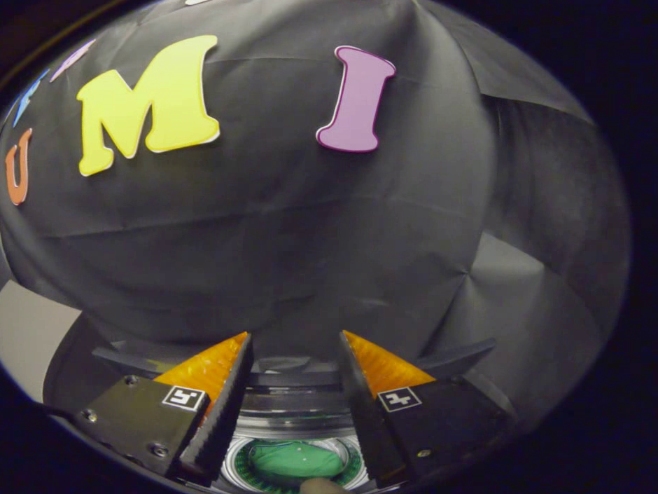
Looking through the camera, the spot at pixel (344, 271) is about 61.6cm away.
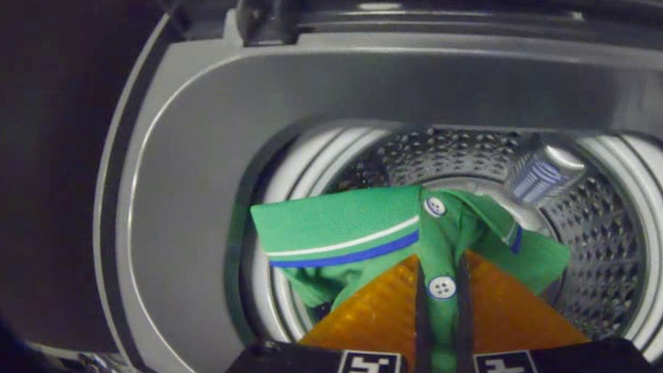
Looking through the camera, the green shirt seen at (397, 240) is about 14.7cm away.
